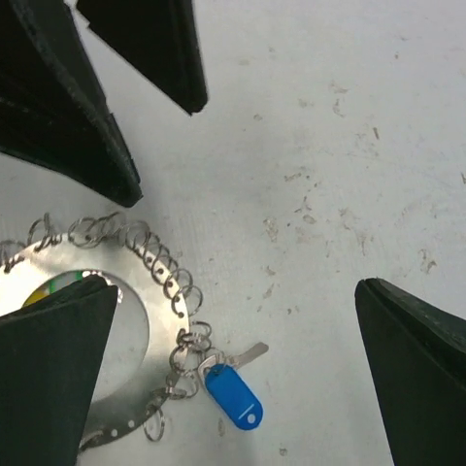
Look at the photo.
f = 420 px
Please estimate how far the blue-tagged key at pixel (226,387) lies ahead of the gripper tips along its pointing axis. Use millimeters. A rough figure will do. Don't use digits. Nineteen millimetres.
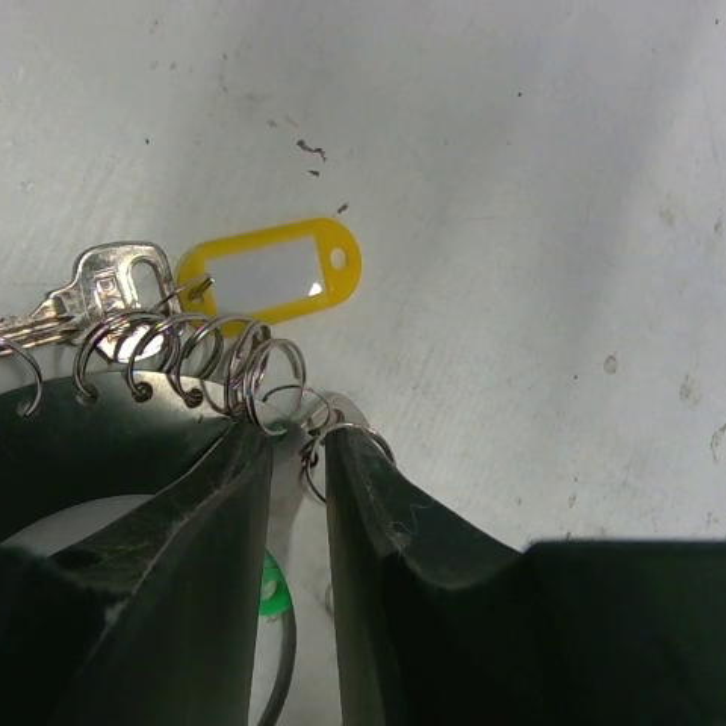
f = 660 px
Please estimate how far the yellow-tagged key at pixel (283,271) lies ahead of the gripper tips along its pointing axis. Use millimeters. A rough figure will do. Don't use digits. Thirty-eight millimetres.
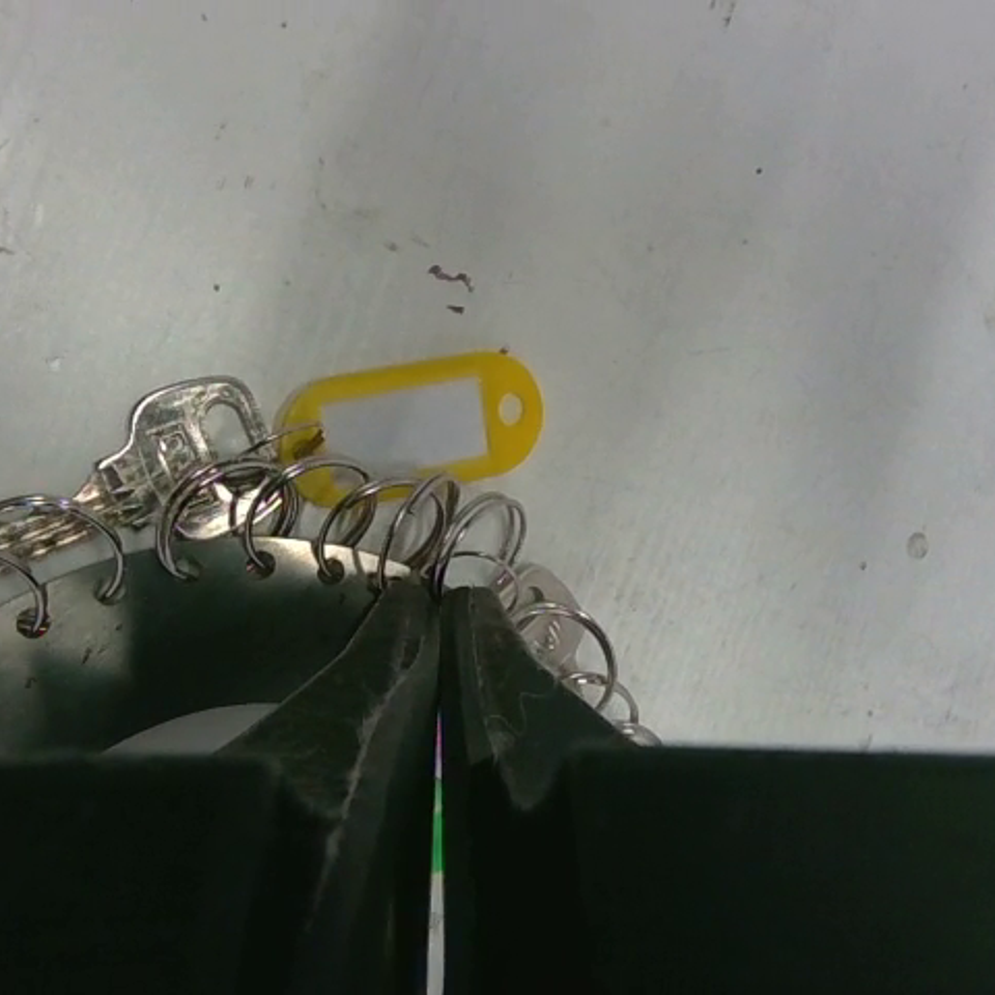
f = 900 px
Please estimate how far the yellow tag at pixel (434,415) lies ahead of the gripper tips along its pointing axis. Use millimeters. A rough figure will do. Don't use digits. Thirty-one millimetres.
